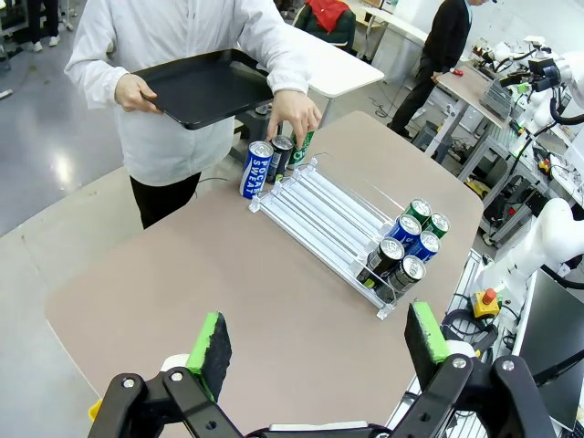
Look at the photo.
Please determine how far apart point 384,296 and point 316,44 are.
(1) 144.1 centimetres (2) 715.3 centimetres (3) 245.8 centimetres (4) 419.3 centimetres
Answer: 1
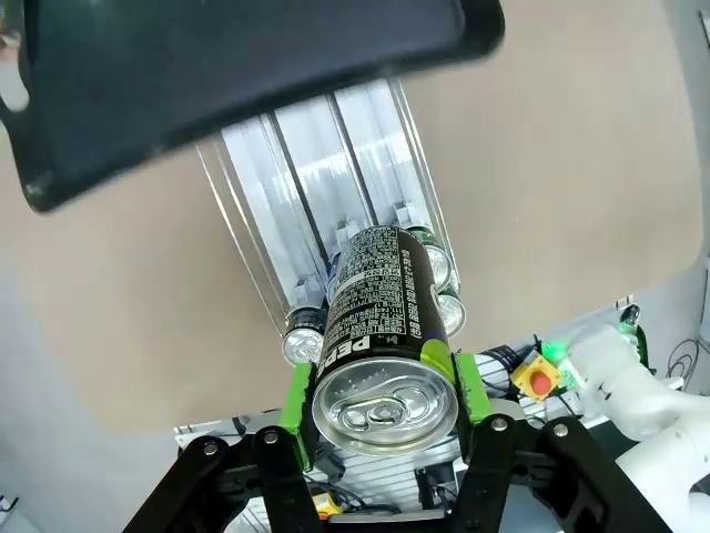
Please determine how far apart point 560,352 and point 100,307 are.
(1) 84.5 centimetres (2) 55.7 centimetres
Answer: 1
